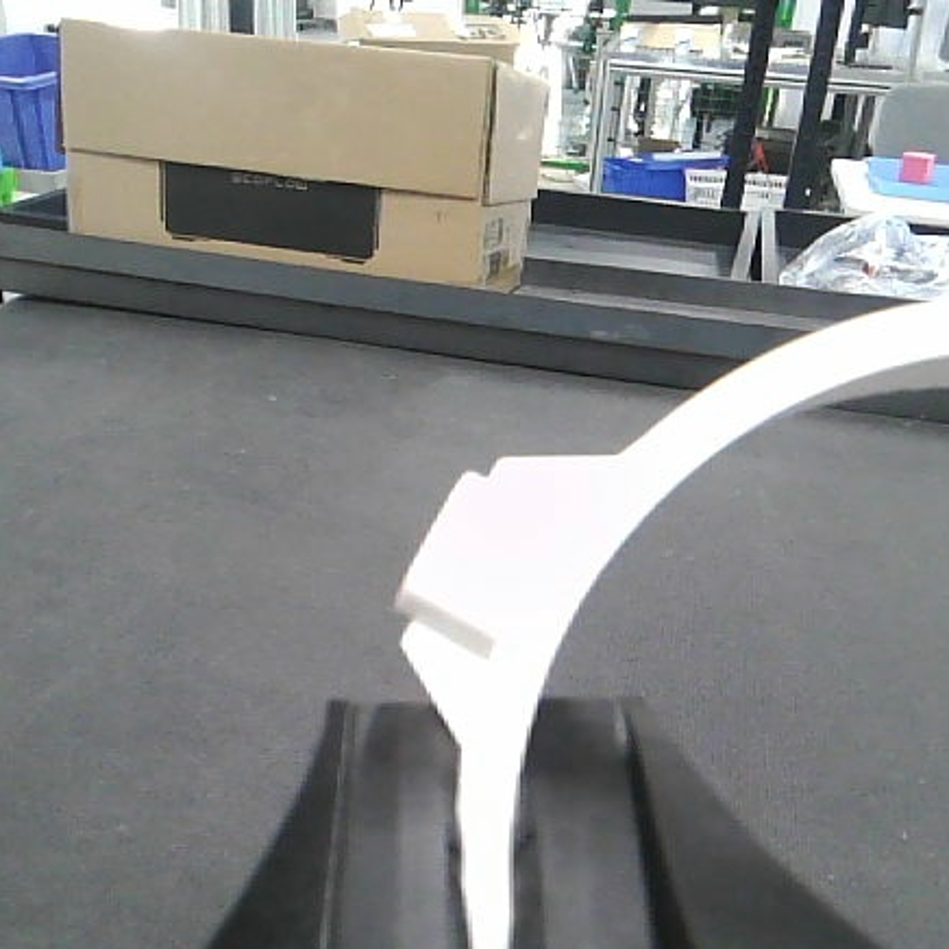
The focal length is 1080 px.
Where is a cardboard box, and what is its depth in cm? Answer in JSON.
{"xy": [377, 162], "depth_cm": 108.0}
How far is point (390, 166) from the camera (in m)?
1.079
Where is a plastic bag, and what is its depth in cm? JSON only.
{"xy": [869, 255], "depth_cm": 171.3}
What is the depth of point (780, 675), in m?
0.657
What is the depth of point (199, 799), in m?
0.536
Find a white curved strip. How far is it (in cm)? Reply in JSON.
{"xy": [525, 534], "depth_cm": 12.8}
